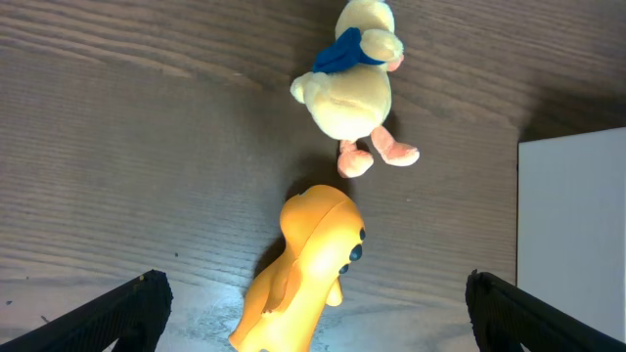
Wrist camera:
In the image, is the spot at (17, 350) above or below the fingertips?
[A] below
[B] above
[A] below
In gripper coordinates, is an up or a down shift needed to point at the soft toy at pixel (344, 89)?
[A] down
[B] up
[B] up
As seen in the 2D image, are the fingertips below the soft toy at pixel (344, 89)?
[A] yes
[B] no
[A] yes
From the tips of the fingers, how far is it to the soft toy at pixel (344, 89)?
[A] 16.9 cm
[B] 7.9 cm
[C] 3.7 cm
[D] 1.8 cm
[A] 16.9 cm
